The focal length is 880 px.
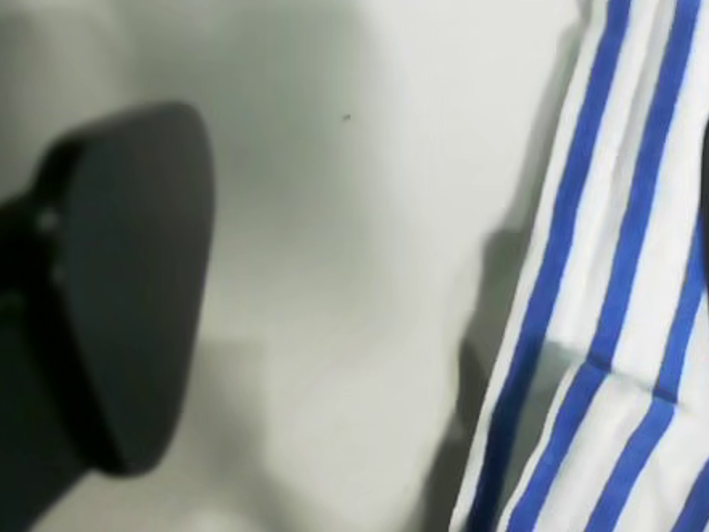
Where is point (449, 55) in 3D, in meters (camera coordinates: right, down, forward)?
(0.024, -0.053, 0.214)

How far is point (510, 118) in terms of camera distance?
0.209 meters

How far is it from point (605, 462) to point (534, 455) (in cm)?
1.6

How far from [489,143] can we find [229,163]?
0.230ft

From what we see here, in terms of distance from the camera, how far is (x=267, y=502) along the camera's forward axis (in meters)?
0.231

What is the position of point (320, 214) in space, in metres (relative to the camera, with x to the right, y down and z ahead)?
(-0.008, -0.014, 0.226)

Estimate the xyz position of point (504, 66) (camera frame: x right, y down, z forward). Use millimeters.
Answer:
(37, -49, 209)

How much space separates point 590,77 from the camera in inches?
7.80

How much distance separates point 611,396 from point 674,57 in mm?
80

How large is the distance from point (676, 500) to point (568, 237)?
6.4cm

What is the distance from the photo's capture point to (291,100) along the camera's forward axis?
0.229 meters

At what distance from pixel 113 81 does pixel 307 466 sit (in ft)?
0.383

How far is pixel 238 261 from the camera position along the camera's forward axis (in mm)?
235

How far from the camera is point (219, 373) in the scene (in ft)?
0.775

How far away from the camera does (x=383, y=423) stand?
8.69 inches

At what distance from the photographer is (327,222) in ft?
0.741

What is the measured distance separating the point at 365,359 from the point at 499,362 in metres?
0.035

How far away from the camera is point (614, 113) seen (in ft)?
0.643
